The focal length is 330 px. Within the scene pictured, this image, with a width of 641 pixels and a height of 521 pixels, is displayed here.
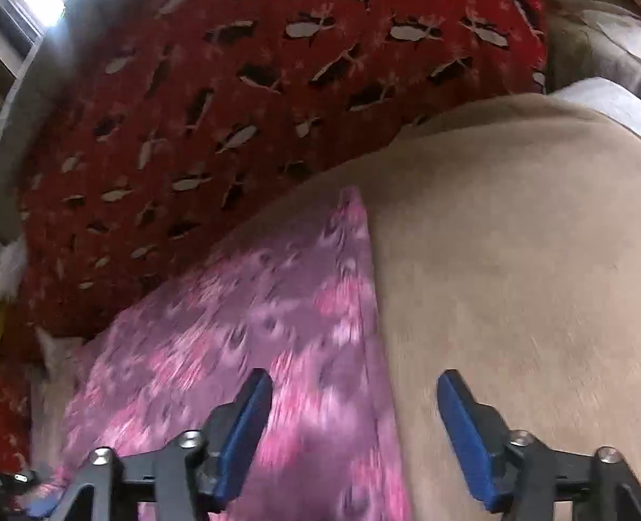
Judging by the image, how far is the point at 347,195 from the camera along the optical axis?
0.737ft

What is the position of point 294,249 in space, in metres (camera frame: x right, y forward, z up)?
(-0.017, 0.220, 0.008)

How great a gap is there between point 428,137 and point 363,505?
242 mm

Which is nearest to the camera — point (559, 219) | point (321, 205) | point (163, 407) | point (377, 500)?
point (377, 500)

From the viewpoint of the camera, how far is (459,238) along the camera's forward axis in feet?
0.551

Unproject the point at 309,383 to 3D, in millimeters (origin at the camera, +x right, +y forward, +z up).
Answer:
(-6, 146, -57)

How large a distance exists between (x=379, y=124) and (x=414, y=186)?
131 millimetres

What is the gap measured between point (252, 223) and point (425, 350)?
0.202m

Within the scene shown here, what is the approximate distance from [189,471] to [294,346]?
10.5 centimetres

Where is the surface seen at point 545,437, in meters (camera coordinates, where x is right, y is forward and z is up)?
(0.086, 0.091, -0.067)

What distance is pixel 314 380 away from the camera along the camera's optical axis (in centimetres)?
14.6

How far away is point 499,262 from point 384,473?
11.4 centimetres

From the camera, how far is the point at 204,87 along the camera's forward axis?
0.893 ft

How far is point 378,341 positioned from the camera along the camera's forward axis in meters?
0.153

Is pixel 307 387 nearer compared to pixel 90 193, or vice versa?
pixel 307 387

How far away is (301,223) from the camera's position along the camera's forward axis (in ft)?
0.773

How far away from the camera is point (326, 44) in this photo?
25.0cm

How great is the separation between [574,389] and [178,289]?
11.30 inches

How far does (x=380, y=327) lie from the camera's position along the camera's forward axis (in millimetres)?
166

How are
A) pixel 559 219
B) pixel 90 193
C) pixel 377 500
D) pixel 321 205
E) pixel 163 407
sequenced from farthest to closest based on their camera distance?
1. pixel 90 193
2. pixel 321 205
3. pixel 163 407
4. pixel 559 219
5. pixel 377 500

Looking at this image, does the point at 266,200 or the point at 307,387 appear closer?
the point at 307,387

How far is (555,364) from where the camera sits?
0.345 feet
